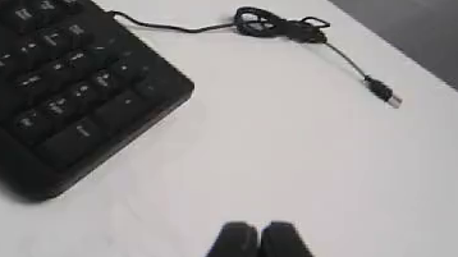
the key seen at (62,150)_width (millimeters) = 17
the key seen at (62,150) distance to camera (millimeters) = 316
